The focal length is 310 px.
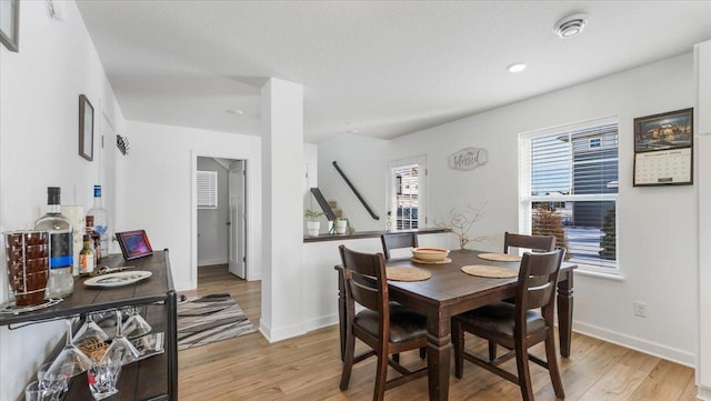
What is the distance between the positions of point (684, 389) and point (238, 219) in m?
5.30

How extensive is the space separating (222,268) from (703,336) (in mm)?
6107

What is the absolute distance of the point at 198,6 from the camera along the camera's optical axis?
177 centimetres

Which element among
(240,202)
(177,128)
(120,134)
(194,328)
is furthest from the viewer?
(240,202)

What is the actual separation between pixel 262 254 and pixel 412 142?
2.89 m

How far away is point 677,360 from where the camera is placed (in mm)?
2330

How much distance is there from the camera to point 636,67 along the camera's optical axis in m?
2.55

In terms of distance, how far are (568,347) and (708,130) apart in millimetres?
1724

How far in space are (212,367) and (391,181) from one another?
367cm

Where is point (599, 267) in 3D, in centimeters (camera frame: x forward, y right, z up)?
(284, 223, -61)

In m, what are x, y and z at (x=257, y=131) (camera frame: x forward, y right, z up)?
(4.70, -1.48, 1.04)

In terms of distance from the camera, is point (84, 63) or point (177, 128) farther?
point (177, 128)

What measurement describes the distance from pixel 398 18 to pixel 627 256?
2.67 m

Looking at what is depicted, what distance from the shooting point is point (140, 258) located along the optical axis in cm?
184

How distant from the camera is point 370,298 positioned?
183cm

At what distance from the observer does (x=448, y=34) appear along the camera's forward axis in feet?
6.82

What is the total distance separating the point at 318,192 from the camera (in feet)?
18.6

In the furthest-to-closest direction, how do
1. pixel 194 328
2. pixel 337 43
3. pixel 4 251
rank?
pixel 194 328 > pixel 337 43 > pixel 4 251

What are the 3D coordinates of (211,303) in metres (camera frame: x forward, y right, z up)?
(3.72, -1.72, -1.23)

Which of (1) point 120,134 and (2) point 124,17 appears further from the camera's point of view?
(1) point 120,134

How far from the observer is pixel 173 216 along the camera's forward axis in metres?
4.34

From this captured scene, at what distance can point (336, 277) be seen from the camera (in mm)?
3207

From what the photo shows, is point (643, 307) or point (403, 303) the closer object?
point (403, 303)
